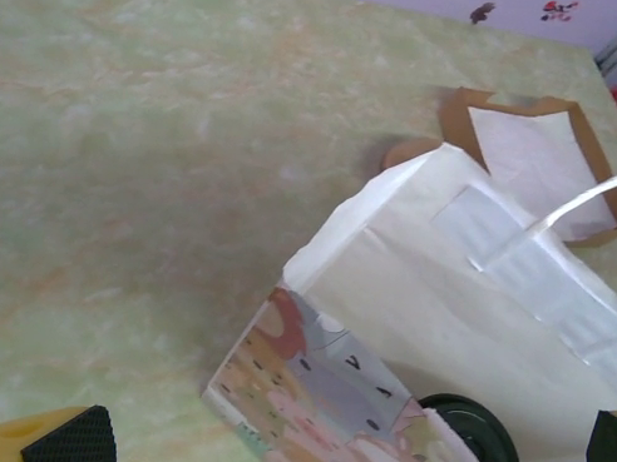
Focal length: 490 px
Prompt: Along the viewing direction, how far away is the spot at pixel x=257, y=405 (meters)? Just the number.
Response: 0.298

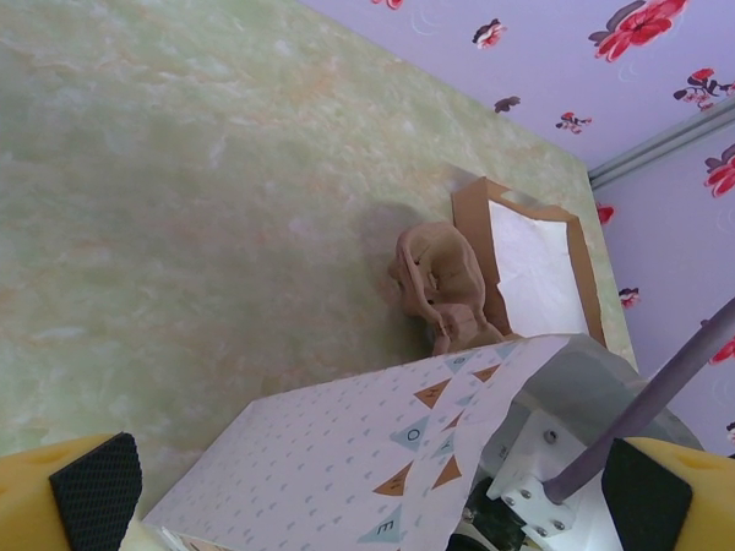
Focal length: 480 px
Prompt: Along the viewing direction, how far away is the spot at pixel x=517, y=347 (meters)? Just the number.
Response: 0.176

